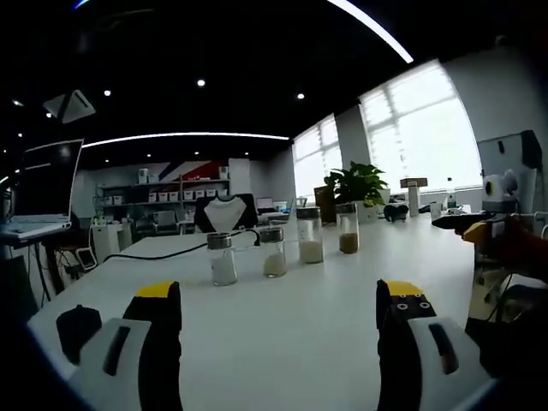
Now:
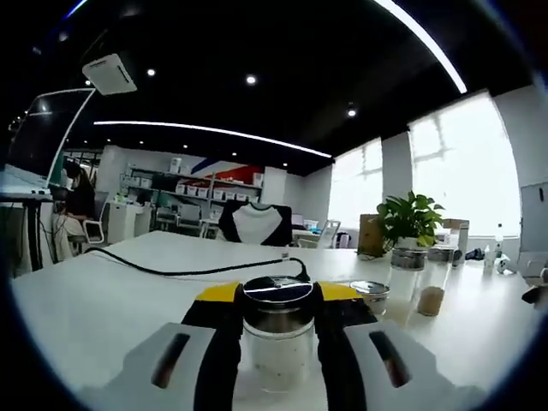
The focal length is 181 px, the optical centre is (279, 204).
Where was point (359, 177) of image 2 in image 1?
[318, 154]
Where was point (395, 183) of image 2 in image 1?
[352, 154]
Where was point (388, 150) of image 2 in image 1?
[342, 124]
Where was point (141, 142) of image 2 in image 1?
[107, 161]
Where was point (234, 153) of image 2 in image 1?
[196, 152]
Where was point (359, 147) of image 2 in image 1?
[314, 126]
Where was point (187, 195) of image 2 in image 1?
[159, 202]
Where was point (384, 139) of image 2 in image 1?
[337, 115]
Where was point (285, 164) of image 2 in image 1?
[247, 153]
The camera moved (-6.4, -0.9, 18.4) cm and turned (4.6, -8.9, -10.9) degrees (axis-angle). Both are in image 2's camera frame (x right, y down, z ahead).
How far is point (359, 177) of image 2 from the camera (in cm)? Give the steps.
Match in image 1: (318, 154)
Lens distortion: too large to triangulate
Depth ≈ 338.4 cm
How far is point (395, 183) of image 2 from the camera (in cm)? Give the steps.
Match in image 1: (352, 154)
Lens distortion: too large to triangulate
Depth ≈ 244.5 cm
